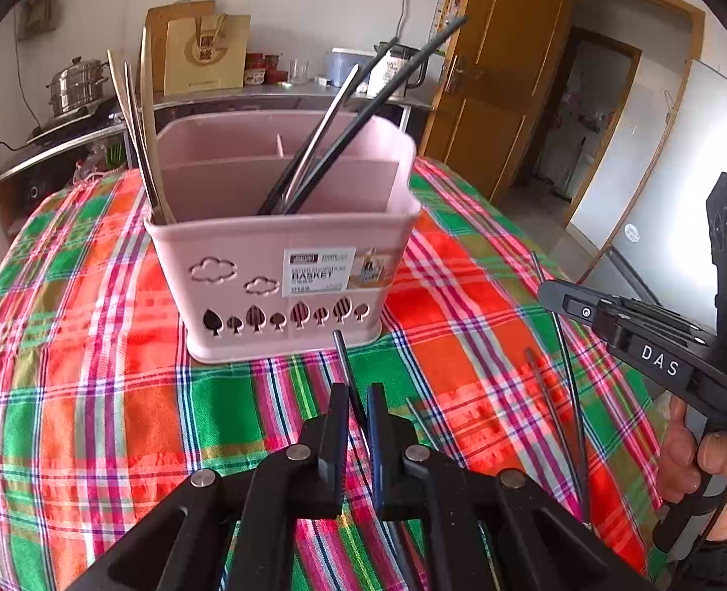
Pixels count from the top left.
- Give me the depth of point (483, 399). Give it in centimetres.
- Approximately 20.9 cm.
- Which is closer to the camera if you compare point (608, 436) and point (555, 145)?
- Point (608, 436).
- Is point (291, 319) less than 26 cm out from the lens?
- Yes.
